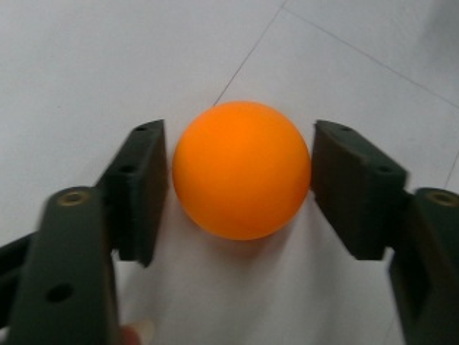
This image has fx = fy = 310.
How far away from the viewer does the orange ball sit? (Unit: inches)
3.1 in
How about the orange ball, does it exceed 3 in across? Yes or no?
No
